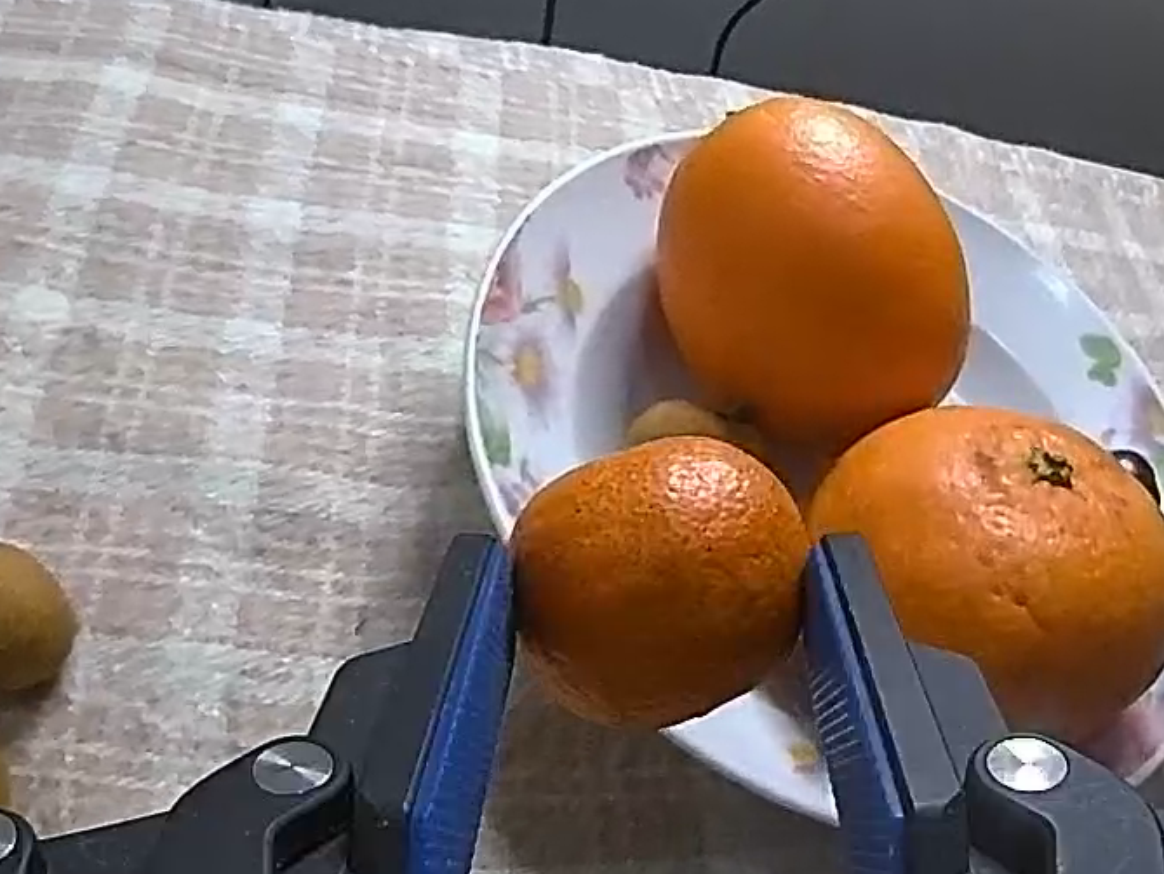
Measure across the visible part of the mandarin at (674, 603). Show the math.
Actual size ≈ 3.2 cm
Edges: (619, 450), (713, 709)
Apparent size = sqrt((713 - 619)^2 + (709 - 450)^2) = 276 px
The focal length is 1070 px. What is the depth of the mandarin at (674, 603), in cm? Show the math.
Distance = focal length * actual size / apparent size = 1070 * 3.2 / 276 = 12.4 cm
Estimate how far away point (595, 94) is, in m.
0.321
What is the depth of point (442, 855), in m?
0.077
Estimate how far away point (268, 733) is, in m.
0.163
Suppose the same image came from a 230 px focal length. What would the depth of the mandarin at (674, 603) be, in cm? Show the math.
Distance = focal length * actual size / apparent size = 230 * 3.2 / 276 = 2.7 cm
